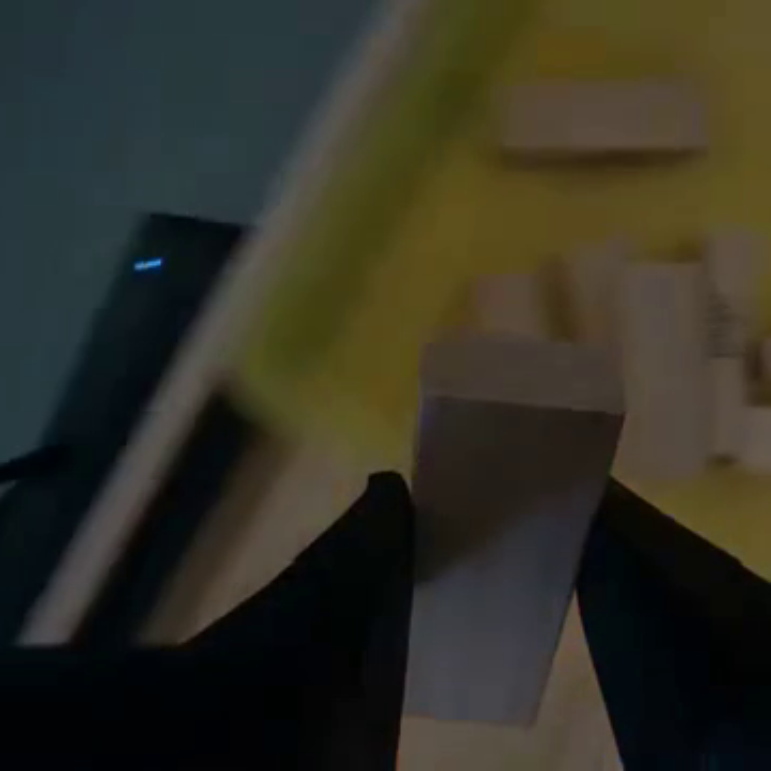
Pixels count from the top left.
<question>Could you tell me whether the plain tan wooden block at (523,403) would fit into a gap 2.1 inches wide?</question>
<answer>Yes</answer>
